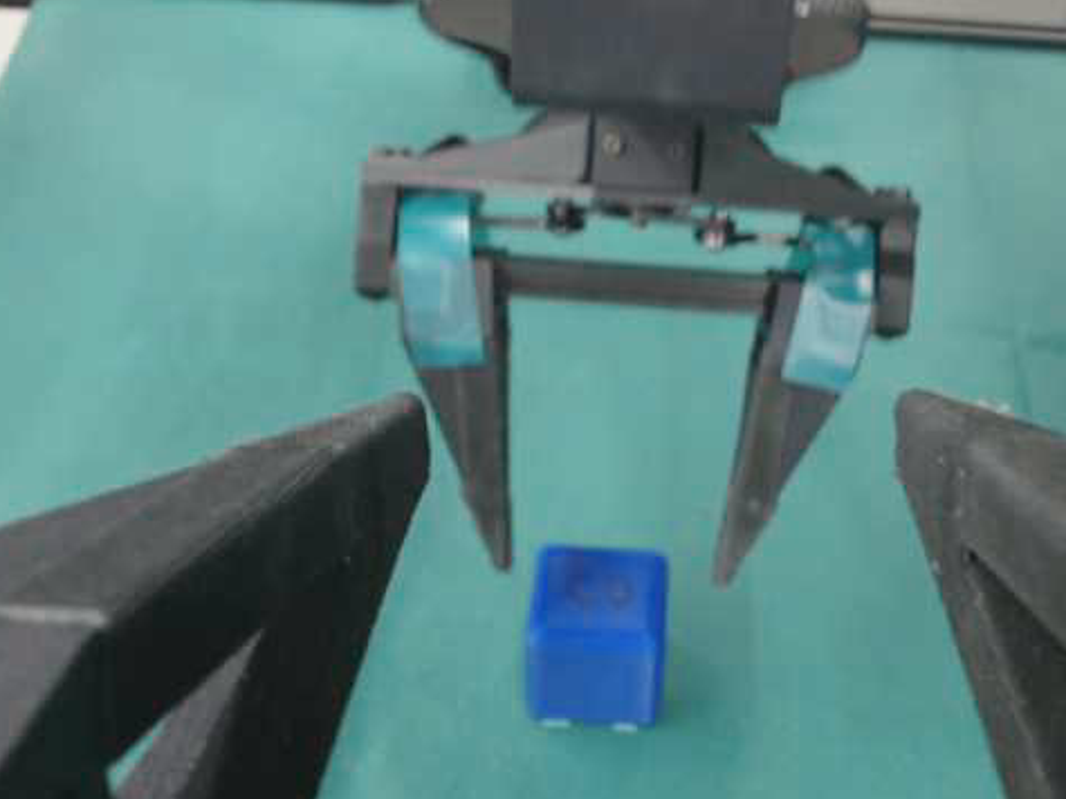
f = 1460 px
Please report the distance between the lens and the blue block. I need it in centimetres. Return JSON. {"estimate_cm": 40.7}
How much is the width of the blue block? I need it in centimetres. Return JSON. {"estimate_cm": 3.9}
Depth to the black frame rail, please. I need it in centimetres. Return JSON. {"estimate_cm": 77.6}
